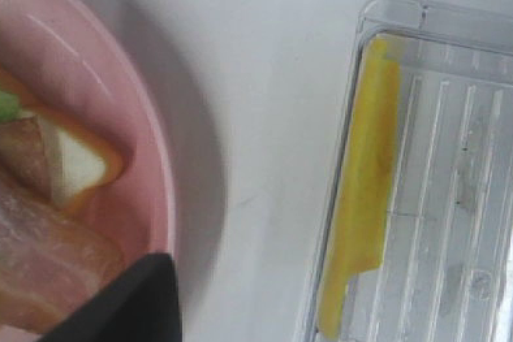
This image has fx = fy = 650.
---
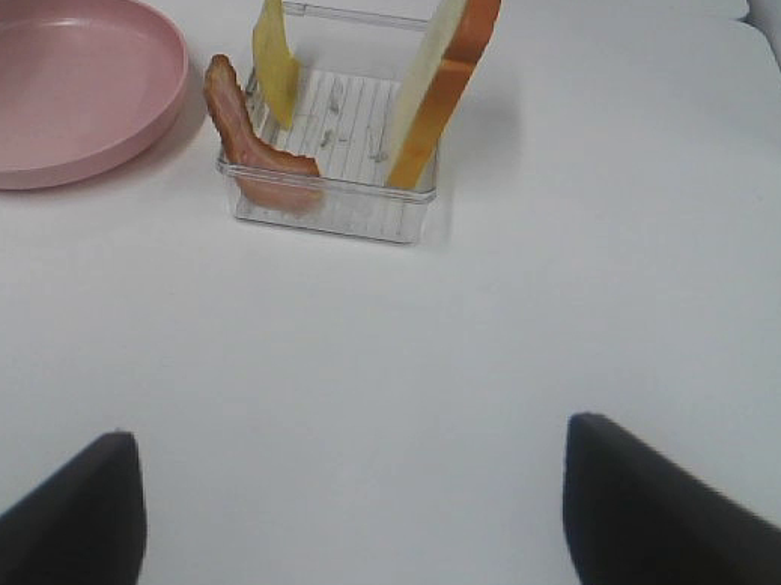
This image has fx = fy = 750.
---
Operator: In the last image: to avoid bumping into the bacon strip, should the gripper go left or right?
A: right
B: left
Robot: A
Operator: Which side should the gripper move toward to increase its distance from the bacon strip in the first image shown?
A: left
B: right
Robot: B
